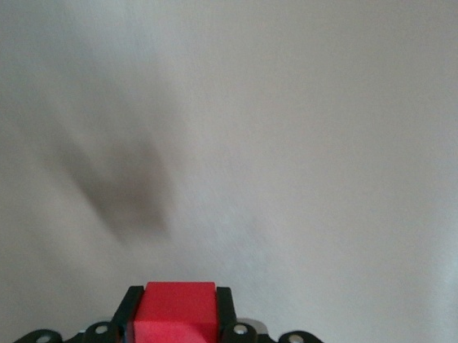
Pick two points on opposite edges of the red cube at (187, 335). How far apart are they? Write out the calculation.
Actual span ≈ 3.3 cm
Edges: (135, 335), (217, 335)
Span in the image = 217 - 135 = 82 px
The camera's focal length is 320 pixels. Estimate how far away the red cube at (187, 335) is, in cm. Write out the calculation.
Depth = focal length * actual span / span in the image = 320 * 3.3 / 82 = 12.9 cm
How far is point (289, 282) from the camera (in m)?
0.258
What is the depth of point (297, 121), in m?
0.215
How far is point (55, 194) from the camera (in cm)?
21.0
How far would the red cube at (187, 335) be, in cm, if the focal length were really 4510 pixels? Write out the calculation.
Depth = focal length * actual span / span in the image = 4510 * 3.3 / 82 = 181.5 cm
